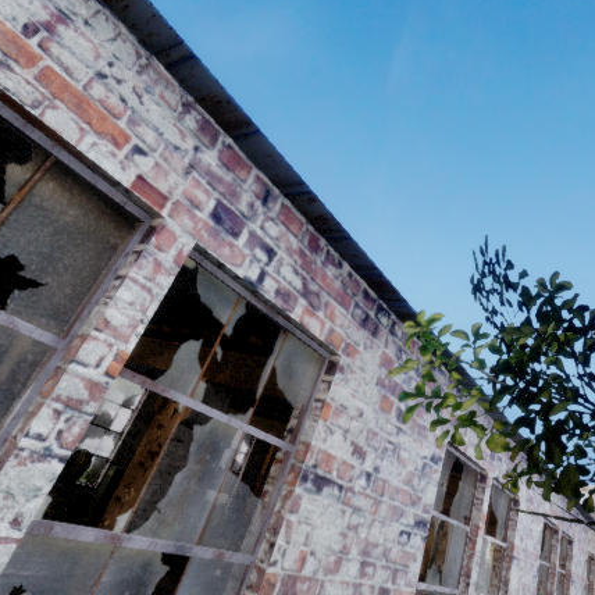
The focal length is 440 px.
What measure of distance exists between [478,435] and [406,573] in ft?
8.09

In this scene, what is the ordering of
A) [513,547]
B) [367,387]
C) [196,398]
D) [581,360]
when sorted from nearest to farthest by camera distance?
[581,360], [367,387], [196,398], [513,547]

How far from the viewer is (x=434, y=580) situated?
3014 cm

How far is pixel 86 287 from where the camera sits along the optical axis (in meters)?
6.83

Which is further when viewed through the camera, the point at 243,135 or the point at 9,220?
the point at 9,220

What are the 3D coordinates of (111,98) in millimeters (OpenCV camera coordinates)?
(-958, -1058, 2374)

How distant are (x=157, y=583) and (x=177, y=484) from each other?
24.8 feet

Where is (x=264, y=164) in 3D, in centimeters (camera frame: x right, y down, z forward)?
(-21, -93, 304)

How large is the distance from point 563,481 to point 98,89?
3502mm

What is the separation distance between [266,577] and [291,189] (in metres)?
2.74

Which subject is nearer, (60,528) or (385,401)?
(60,528)

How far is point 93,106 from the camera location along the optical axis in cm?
232

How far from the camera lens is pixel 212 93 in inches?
102

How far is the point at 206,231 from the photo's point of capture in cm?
285

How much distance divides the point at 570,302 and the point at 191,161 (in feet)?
8.32

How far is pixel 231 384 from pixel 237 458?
92.4 feet

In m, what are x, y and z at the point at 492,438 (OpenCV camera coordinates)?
(1.48, 1.04, 3.31)

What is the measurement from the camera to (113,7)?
2.30 metres

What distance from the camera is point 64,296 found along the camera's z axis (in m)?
8.23

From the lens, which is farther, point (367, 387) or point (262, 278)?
point (367, 387)

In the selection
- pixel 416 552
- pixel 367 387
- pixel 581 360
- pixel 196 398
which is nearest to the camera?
pixel 581 360

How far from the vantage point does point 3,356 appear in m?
13.3

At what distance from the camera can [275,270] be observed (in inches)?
130
